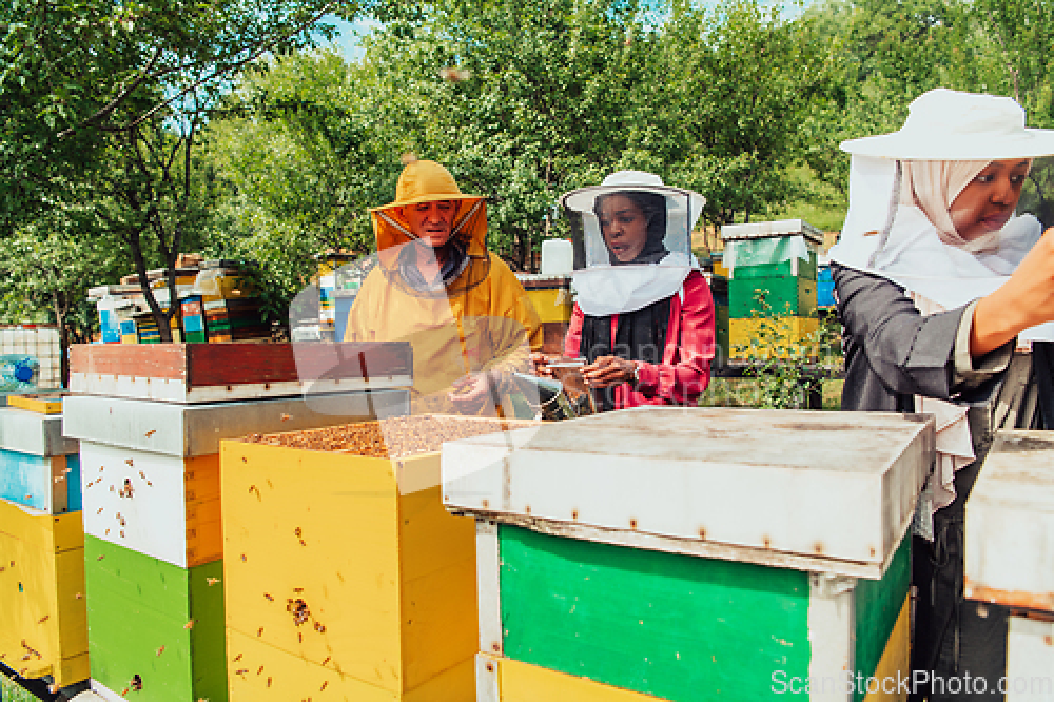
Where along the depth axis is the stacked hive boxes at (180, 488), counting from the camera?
52.3 inches.

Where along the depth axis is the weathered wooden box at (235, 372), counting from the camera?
55.2 inches.

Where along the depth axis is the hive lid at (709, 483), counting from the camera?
30.1 inches.

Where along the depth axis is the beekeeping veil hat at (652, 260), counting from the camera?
84.0 inches.

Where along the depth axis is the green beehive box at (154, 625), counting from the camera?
55.5 inches.

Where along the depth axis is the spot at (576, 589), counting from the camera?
34.2 inches.

